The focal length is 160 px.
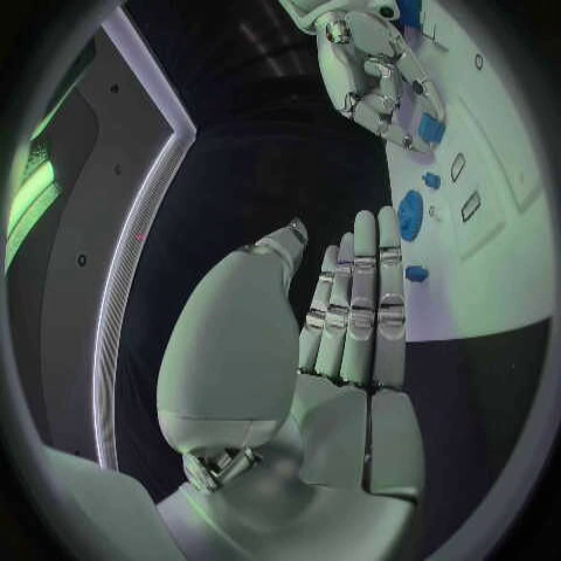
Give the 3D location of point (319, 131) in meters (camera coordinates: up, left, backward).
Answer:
(0.749, -0.227, -0.818)

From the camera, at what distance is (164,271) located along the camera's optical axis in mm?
834

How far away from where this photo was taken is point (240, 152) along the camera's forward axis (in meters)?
0.952

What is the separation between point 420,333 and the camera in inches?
5.74

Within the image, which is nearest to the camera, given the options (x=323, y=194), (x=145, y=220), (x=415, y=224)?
(x=415, y=224)

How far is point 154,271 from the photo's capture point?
858 millimetres

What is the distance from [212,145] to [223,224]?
0.792 m

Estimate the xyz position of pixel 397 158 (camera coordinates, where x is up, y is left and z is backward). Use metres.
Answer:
(0.190, -0.220, -0.226)

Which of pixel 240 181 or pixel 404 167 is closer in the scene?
pixel 404 167

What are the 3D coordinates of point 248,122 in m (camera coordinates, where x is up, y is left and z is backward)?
(1.056, 0.287, -1.058)

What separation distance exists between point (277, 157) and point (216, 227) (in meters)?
0.485

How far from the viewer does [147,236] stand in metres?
0.990

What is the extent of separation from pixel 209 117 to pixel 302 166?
1239mm

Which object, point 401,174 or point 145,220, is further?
point 145,220

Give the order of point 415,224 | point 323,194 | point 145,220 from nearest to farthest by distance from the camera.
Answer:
point 415,224 → point 323,194 → point 145,220

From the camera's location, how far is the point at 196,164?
1067 millimetres

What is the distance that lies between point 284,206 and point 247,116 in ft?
3.246

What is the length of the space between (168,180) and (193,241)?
789 millimetres

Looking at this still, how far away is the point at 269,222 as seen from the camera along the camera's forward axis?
29.19 inches

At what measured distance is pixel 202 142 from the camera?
116.8 centimetres

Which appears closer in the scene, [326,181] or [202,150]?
[326,181]

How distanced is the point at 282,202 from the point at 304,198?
0.110 metres

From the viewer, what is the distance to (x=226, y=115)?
3.775 ft
